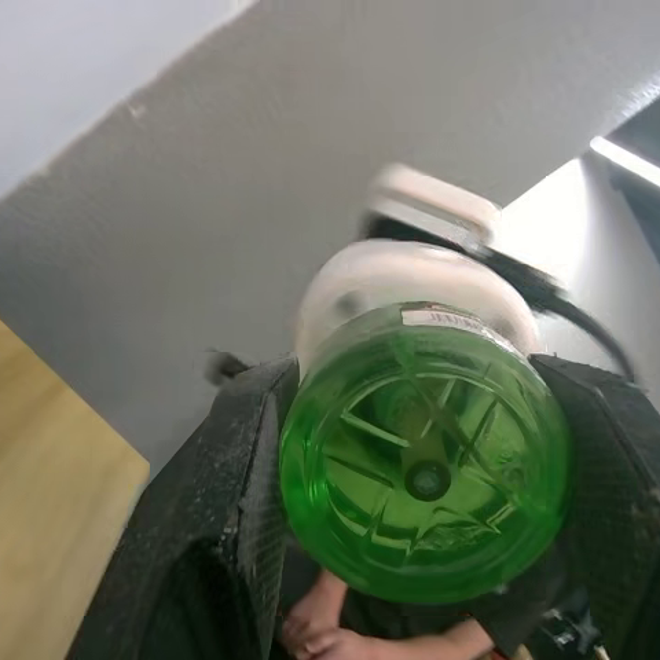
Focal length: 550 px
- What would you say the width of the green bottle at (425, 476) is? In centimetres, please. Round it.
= 4
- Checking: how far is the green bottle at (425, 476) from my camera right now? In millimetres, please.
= 81
